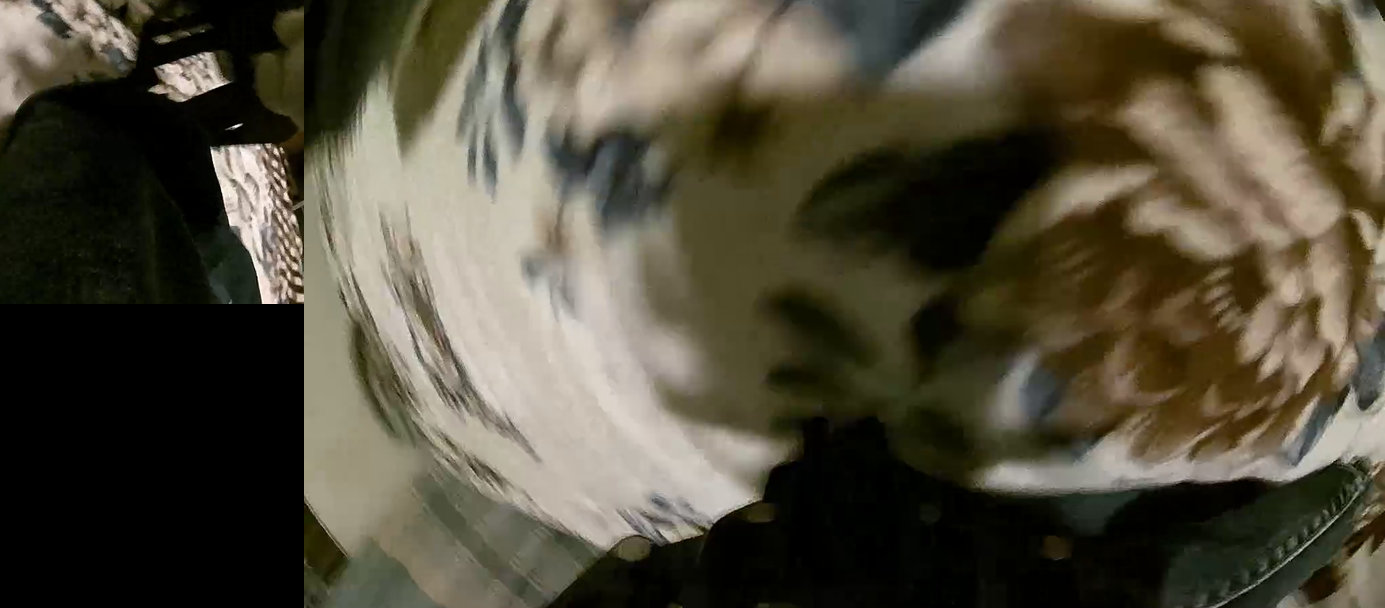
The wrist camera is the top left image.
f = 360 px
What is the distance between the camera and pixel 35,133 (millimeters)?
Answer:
153 millimeters
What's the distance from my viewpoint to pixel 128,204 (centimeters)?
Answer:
13.8 centimeters
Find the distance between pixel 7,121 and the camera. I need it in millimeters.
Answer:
185 millimeters
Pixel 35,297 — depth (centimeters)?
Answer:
10.3 centimeters
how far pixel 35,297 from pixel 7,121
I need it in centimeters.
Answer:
11.3 centimeters
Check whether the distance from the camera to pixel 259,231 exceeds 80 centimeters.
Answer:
no
